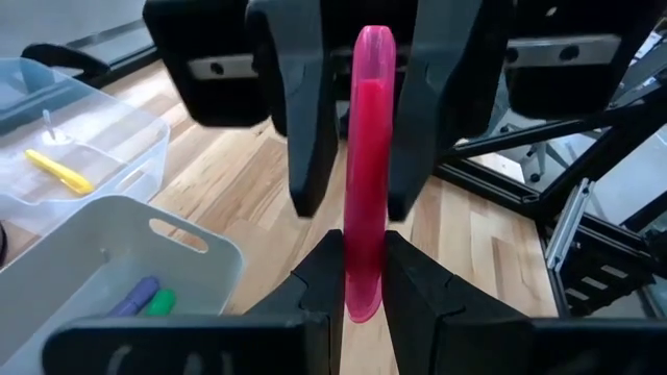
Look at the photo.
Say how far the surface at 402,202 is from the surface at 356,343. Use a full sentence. The direct distance between the surface at 402,202 and the surface at 356,343 works out to 305 millimetres.
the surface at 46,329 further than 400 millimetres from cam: No.
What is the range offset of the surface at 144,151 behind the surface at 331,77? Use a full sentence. Along the optical axis, the surface at 144,151 is offset behind the surface at 331,77 by 320 millimetres.
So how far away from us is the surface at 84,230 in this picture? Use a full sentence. The distance between the camera and the surface at 84,230 comes out to 276 millimetres.
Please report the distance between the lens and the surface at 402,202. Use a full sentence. The camera sees the surface at 402,202 at a depth of 82 millimetres.
